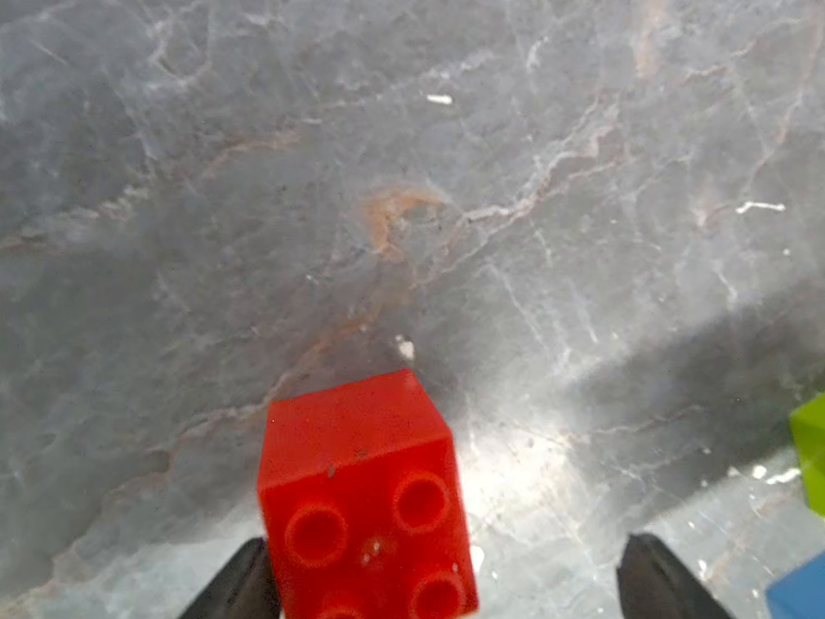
Prompt: Looking at this frame, how far are the fingertips from the loose brick at pixel column 368, row 516, in cm? A rough figure will do.
Response: 2 cm in a straight line.

